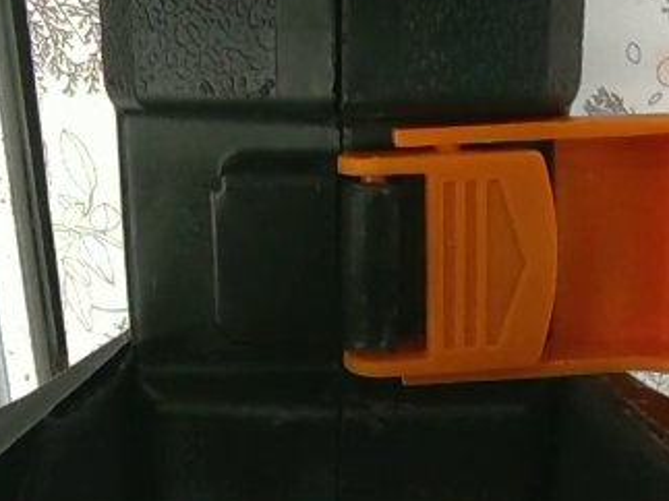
> Tell me the distance from the camera to point (x=295, y=110).
About 10.9 centimetres.
> dist point (x=137, y=439) to point (x=166, y=342)?
About 1.5 centimetres.
> Guess how far point (x=137, y=439) is from the lens.
About 11.9 centimetres.
> From point (x=295, y=110), how far is point (x=336, y=187)?
About 1.2 centimetres.
> How far away from the viewer does point (x=336, y=187) sit?
About 11.1 centimetres.
> Give me the depth of point (x=152, y=69).
About 10.8 centimetres.
> What's the range from the camera to point (x=32, y=245)?
About 25.9 centimetres.
> Estimate the distance from the camera to point (x=166, y=342).
About 11.8 centimetres.
